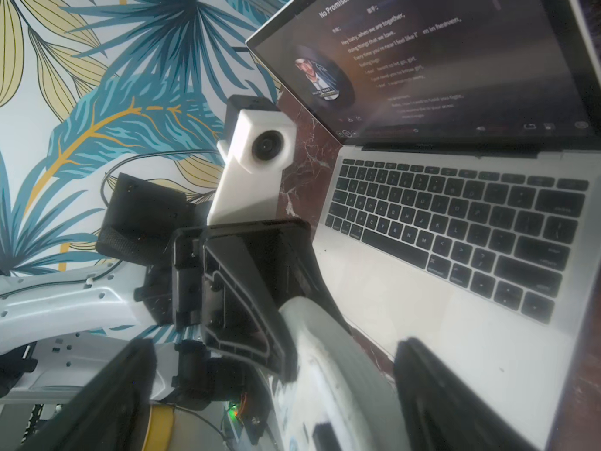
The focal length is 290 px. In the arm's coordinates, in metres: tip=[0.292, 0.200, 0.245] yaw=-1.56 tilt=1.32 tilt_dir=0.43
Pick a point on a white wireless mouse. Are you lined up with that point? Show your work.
White wireless mouse: at (332, 372)
Where the gripper would land if lowered vertically: (336, 360)
Error right in the picture: about 0.000 m
Error up in the picture: about -0.004 m
Picture right, in the arm's axes = (cos(yaw), sin(yaw)) = (cos(-1.56), sin(-1.56)) = (0.011, -1.000)
Picture up, in the arm's axes = (-sin(yaw), cos(yaw)) = (1.000, 0.011)
Move = error right * picture right + error up * picture up = 0.000 * (0.011, -1.000) + (-0.004) * (1.000, 0.011) = (-0.004, 0.000) m
Goal = tip + move = (0.292, 0.200) + (-0.004, 0.000) = (0.288, 0.200) m
Distance to move = sqrt((-0.004)^2 + 0.000^2) = 0.004 m
Lined up (within 0.02 m)? 0.004 < 0.02, so yes
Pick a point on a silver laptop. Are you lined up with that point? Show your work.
Silver laptop: at (449, 335)
Where the gripper would land if lowered vertically: (336, 360)
Error right in the picture: about -0.070 m (measured in the arm's xy plane; from this camera angle, the point appears right of the landing spot)
Error up in the picture: about 0.040 m
Picture right, in the arm's axes = (cos(yaw), sin(yaw)) = (cos(-1.56), sin(-1.56)) = (0.011, -1.000)
Picture up, in the arm's axes = (-sin(yaw), cos(yaw)) = (1.000, 0.011)
Move = error right * picture right + error up * picture up = -0.070 * (0.011, -1.000) + 0.040 * (1.000, 0.011) = (0.039, 0.070) m
Goal = tip + move = (0.292, 0.200) + (0.039, 0.070) = (0.331, 0.270) m
Distance to move = sqrt(0.039^2 + 0.070^2) = 0.080 m
Lined up (within 0.02 m)? 0.080 >= 0.02, so no
